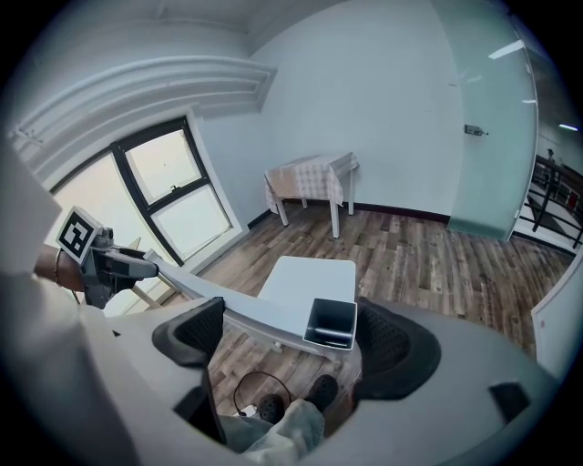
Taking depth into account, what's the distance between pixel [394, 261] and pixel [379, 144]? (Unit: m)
1.16 m
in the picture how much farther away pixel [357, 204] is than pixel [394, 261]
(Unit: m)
0.72 m
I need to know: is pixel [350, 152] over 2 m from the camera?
no
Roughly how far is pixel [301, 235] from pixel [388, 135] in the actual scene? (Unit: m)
1.41 m
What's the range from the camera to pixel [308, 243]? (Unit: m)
1.44 m
